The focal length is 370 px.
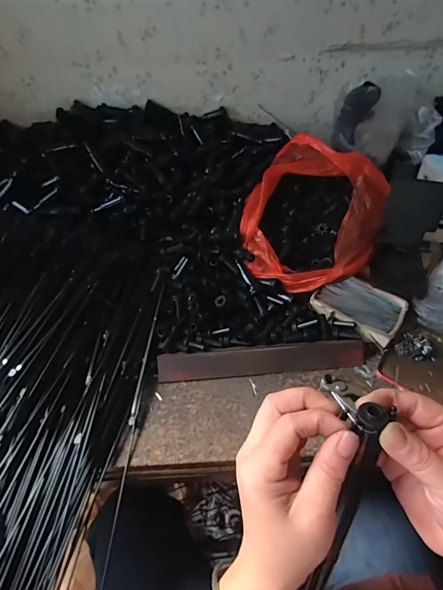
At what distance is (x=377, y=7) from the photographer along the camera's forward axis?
0.65m

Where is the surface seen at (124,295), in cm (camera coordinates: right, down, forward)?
(-13.9, 0.0, 52.9)

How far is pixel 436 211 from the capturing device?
539mm

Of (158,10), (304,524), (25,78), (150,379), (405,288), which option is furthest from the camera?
(25,78)

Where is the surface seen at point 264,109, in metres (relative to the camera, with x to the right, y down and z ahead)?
(0.092, -0.394, 0.780)

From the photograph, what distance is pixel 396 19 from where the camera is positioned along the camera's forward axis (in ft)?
2.19

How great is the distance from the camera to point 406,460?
224 mm

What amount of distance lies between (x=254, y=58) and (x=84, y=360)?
0.64 meters

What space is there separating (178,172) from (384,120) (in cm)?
39.9

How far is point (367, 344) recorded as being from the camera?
0.53 metres

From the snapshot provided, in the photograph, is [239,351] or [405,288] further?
[405,288]

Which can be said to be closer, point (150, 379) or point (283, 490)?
point (283, 490)

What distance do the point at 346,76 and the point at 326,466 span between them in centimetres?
76.6

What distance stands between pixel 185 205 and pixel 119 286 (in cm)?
19.2

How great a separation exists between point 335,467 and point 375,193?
48.8 centimetres

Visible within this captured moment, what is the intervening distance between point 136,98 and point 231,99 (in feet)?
0.64

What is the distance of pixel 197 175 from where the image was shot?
689 mm

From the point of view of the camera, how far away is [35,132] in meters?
0.75

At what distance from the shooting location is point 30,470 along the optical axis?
1.304 ft

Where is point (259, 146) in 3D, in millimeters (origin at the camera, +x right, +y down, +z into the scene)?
(75, -294, 728)

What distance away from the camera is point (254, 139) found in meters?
0.74

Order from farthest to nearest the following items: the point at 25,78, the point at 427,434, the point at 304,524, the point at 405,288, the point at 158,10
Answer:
the point at 25,78
the point at 158,10
the point at 405,288
the point at 427,434
the point at 304,524
